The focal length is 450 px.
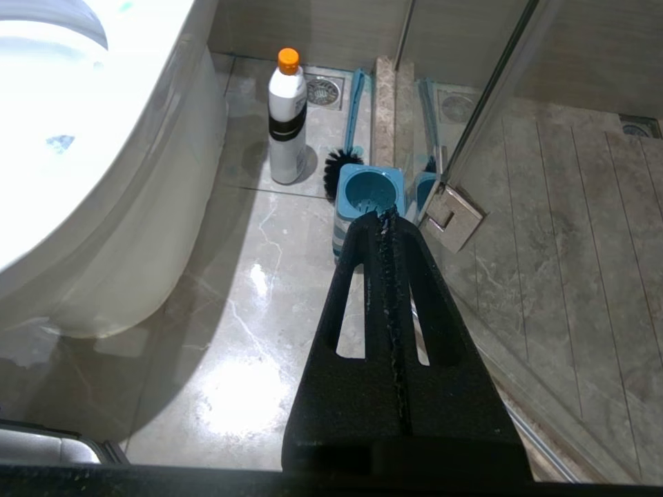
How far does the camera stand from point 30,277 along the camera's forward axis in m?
0.377

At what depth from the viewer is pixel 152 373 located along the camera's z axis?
0.689 m

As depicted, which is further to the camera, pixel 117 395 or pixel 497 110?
pixel 117 395

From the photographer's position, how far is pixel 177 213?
71.5cm

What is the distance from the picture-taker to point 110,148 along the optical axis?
0.401 meters

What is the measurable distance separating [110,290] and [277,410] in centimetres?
30.0

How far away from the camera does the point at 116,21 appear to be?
463 mm

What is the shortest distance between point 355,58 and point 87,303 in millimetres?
737

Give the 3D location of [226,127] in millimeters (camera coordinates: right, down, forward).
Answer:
(-213, -248, 906)

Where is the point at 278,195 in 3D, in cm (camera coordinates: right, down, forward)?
(-10.1, -10.4, 85.6)

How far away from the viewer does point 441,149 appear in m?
0.523

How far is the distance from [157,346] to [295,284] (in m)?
0.244

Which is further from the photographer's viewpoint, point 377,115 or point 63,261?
point 377,115

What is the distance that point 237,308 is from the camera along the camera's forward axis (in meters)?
0.749

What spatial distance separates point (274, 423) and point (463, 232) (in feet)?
1.316

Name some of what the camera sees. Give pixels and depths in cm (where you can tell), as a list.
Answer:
- cleaner (287, 124): 73.7 cm
- toilet brush (333, 172)

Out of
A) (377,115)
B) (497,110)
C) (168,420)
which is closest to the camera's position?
(497,110)

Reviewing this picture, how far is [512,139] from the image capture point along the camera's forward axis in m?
0.412
